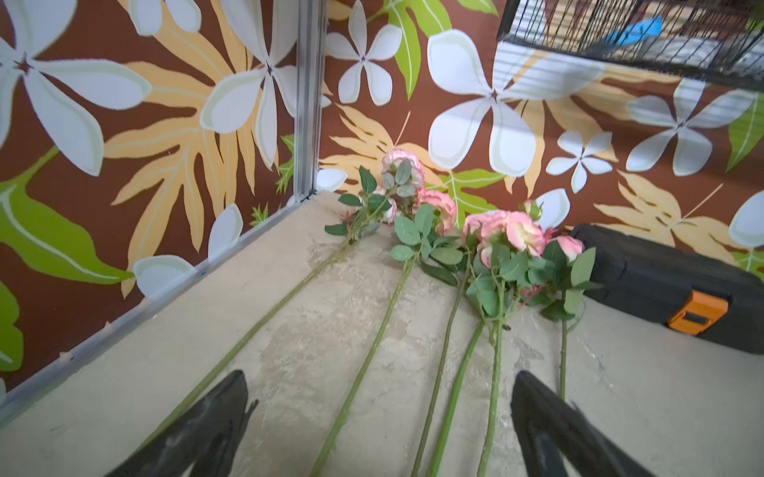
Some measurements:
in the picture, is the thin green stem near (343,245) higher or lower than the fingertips Higher.
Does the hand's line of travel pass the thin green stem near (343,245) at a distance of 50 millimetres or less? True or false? False.
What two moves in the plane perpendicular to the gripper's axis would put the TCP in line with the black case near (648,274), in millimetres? right 346 and down 108
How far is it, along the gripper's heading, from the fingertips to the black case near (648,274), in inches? 8.8
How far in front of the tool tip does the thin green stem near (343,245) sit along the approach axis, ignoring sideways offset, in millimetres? 271
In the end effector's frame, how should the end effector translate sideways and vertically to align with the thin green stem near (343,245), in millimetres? left 52 and down 96
